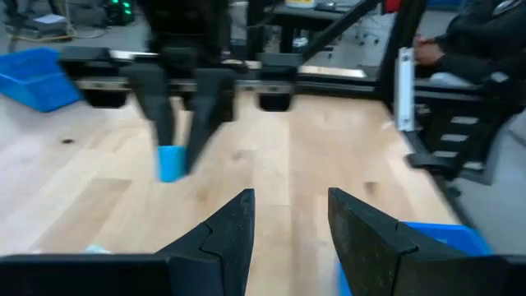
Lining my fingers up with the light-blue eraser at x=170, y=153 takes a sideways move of 0.067 m left.
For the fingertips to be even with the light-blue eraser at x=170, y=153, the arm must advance 0.053 m.
